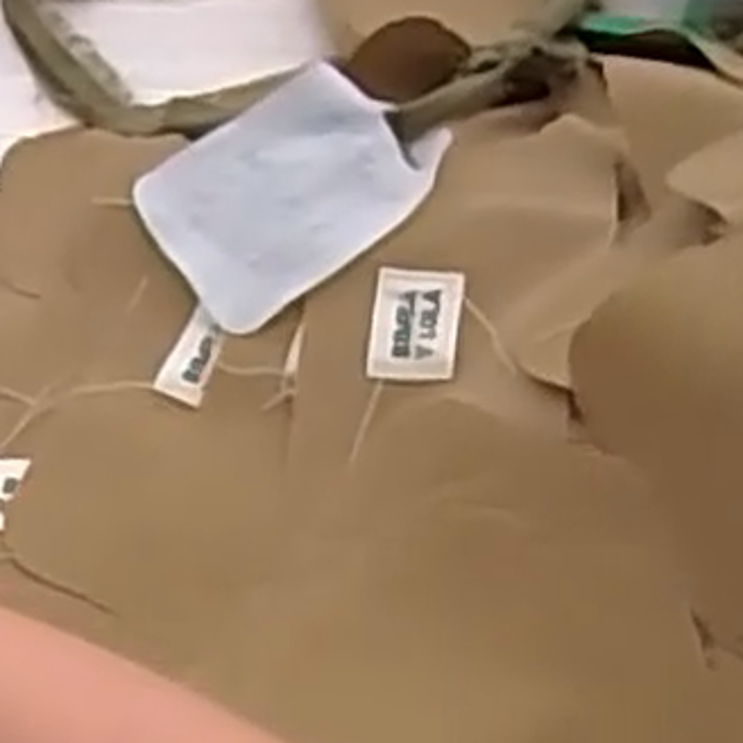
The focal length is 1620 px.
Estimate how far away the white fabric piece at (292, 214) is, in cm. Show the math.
Edges: (203, 307), (448, 129)
Physical size: about 10.3 cm
Size in pixels = sqrt((448 - 203)^2 + (307 - 129)^2) = 303 px
Distance from the camera = focal length * physical size / size in pixels = 1620 * 10.3 / 303 = 55.1 cm
